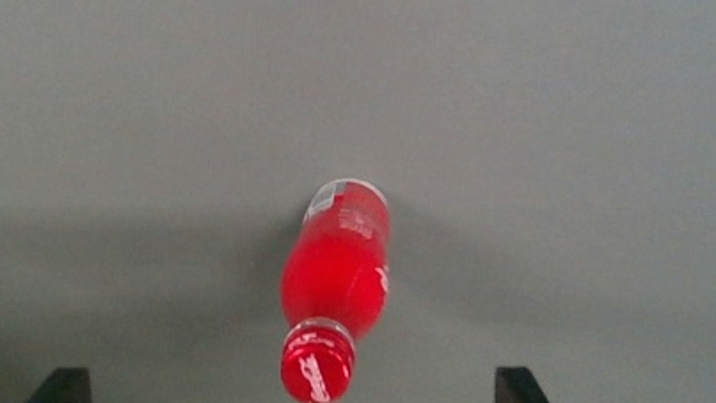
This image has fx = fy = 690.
Say how far the tool tip is from the bottle located at (x=333, y=283). Report lengths in cm.
Around 13.4 centimeters

